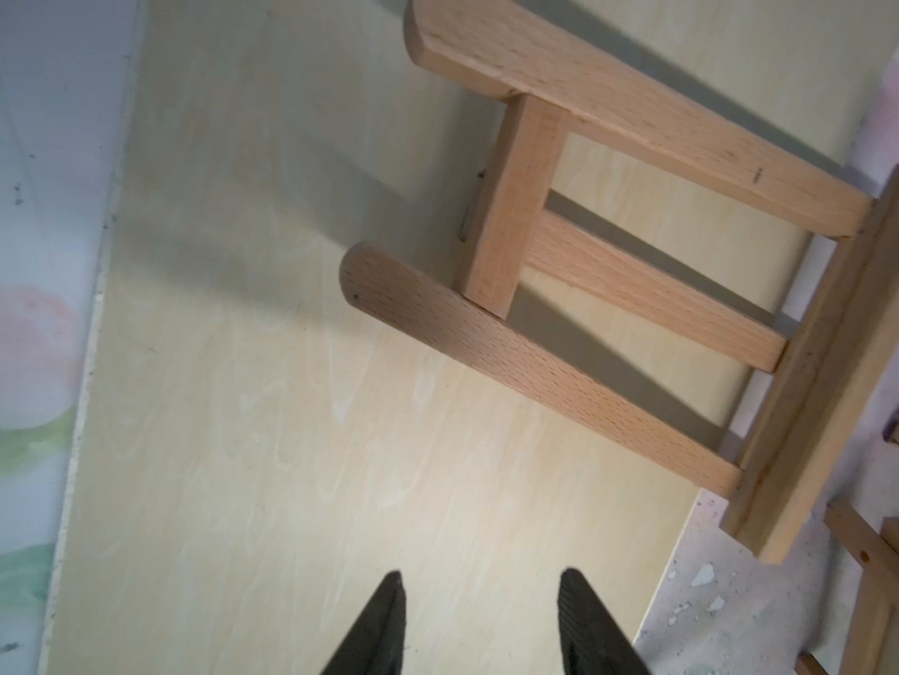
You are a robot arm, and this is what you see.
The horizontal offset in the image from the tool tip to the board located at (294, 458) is 3.1 in left.
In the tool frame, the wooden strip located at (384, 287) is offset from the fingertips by 1.2 in left, 2.1 in up and 2.2 in forward.
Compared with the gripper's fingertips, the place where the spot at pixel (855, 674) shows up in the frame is lower.
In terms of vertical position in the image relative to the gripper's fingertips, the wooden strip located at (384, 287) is further up.
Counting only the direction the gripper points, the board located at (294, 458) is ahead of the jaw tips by 2.4 in.
